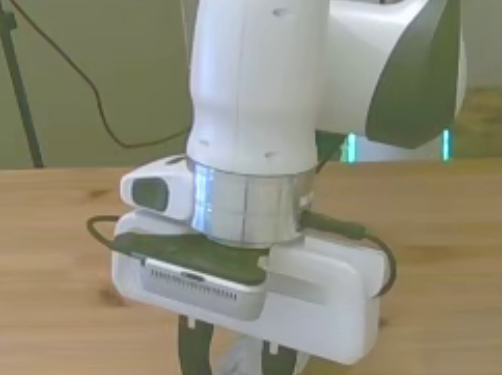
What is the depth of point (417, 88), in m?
0.540
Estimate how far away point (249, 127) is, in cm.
49.9
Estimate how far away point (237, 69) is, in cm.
48.4
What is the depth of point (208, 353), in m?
0.626
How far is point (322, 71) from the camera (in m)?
0.510
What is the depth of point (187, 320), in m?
0.602
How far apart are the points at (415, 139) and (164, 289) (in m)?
0.210
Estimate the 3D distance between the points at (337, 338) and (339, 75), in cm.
17.8
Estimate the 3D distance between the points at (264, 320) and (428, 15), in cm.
23.8
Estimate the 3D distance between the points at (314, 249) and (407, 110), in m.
0.114
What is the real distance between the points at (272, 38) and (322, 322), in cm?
19.0
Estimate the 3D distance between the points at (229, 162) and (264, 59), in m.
0.069
